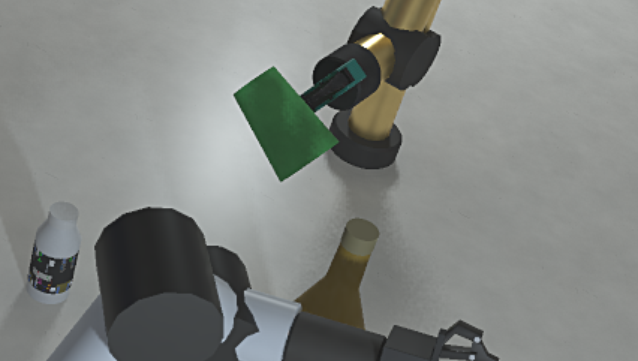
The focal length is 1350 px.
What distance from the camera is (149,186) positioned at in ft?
5.33

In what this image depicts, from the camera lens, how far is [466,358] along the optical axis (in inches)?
41.50

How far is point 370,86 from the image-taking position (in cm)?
156.6

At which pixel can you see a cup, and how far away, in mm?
(283, 123), 1449 mm

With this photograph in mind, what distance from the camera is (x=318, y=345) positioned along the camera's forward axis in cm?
106.0

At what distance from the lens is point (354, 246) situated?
1.16 metres

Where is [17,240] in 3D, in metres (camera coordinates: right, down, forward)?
(-0.333, 0.066, 1.484)

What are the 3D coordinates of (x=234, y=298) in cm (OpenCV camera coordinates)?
(-6.6, 9.2, 105.4)

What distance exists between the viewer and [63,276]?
1401 mm

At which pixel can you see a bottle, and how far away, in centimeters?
(54, 255), 137.9 centimeters

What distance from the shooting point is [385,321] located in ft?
5.09

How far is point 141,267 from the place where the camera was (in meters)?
0.88
